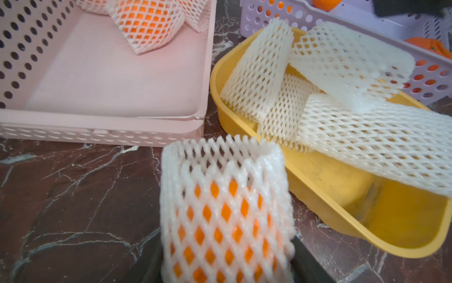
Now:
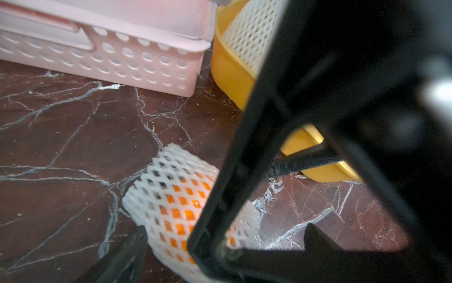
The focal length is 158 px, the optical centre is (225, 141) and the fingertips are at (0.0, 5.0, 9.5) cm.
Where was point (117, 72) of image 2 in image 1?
[133, 141]
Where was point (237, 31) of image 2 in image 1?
[233, 86]
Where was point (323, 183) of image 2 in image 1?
[349, 235]
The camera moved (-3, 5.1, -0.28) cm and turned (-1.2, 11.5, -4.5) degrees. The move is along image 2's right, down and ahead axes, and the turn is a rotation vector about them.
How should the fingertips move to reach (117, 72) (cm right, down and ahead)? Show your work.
In image 1: (133, 141)
Lens distortion: small, but non-square pixels can throw off triangulation
Depth by eye ~ 15.8 cm
Right of the camera ~ -10.8 cm
Down from the camera ~ -6.4 cm
Offset = (right, down, depth) - fingertips = (-10.8, -6.4, 15.8) - (0.0, 5.0, 9.5) = (-10.8, -11.4, 6.3) cm
Is that point where the fingertips would close? no
